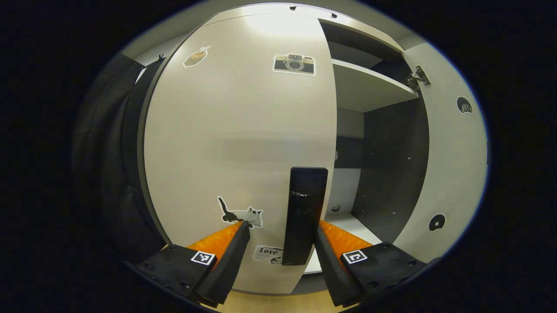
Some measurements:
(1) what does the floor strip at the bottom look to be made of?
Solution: Light wood or wood-look laminate
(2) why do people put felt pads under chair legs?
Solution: They keep the chair from scratching the floor and make it quieter to move.
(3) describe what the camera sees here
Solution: A fisheye view of a gripper with orange and black fingers in front of a pale cabinet with stickers on its door and an open section on the right.
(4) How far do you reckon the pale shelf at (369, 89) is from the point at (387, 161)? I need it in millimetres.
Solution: 228
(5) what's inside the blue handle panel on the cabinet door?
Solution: The panel is black, not blue.
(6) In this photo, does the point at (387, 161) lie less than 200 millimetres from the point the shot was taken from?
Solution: No
